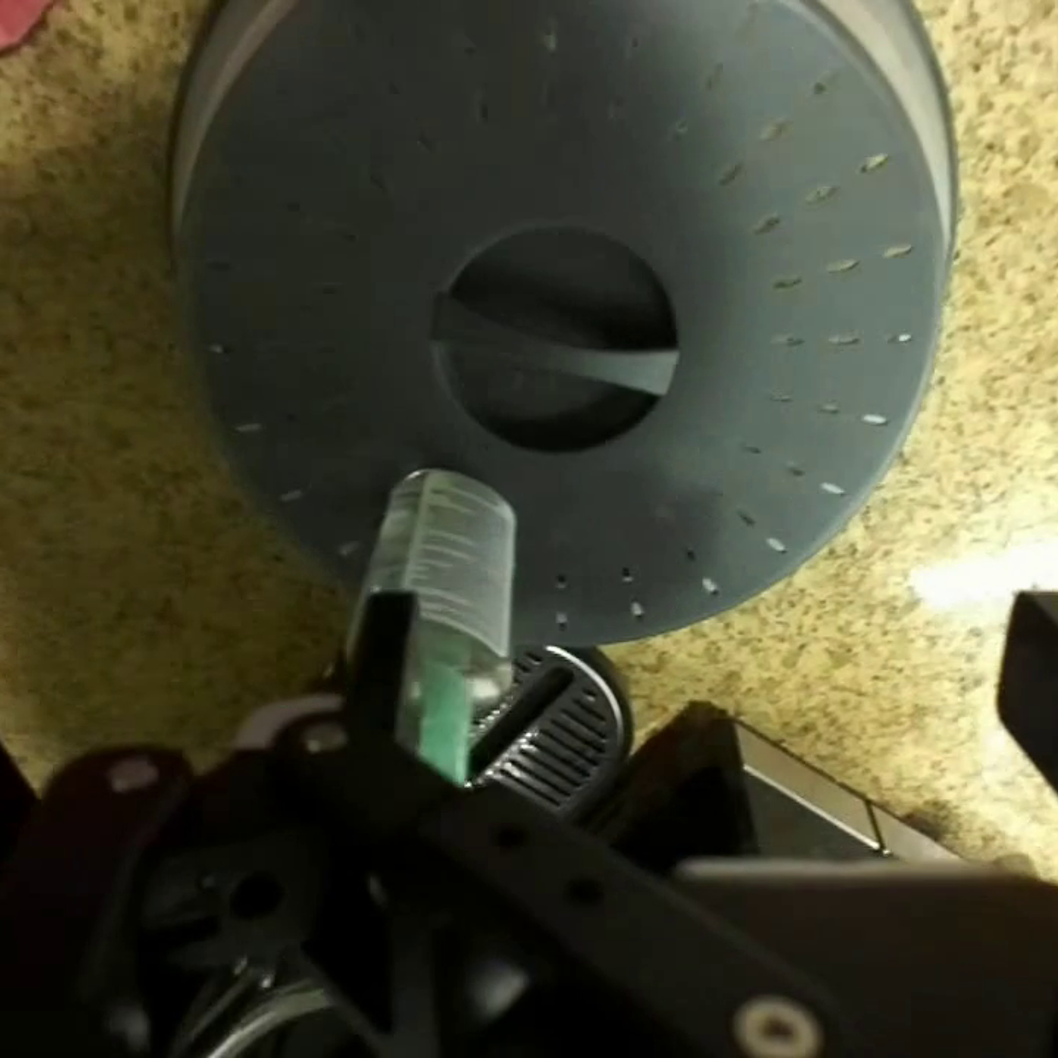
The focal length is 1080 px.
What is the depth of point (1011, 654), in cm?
15.7
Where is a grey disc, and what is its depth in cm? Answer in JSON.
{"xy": [566, 222], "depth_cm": 28.0}
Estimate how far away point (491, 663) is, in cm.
25.3
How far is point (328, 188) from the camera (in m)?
0.278
